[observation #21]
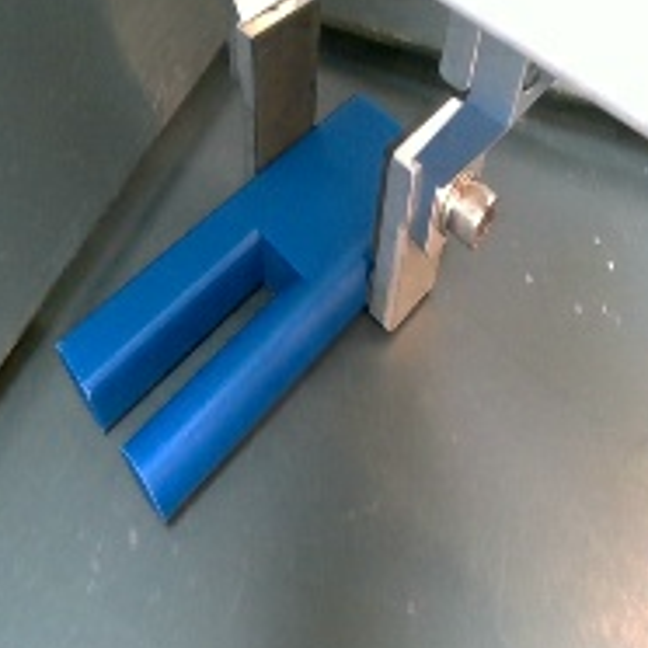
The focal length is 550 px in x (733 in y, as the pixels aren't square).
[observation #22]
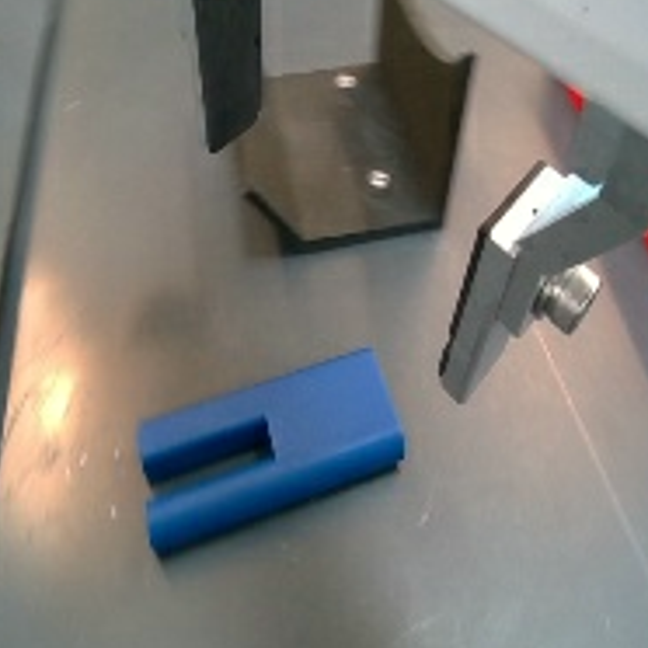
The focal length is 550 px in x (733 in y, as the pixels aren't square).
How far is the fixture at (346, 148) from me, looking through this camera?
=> Around 316 mm.
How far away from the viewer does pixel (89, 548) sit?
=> Around 201 mm.
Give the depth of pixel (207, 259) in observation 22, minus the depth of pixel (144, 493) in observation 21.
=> 162 mm.
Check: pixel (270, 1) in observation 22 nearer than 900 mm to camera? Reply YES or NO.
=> YES.
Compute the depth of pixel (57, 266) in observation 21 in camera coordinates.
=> Around 136 mm.
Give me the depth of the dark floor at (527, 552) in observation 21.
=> Around 116 mm.
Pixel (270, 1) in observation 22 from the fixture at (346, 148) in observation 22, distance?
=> Around 160 mm.
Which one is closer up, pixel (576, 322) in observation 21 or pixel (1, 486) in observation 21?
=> Pixel (1, 486) in observation 21.
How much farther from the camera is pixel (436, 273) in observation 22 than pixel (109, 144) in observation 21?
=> 128 mm.
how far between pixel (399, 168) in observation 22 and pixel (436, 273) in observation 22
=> Around 57 mm.
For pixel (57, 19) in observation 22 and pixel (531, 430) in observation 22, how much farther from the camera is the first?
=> Around 168 mm.
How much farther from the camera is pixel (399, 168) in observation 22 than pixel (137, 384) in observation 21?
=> 173 mm.
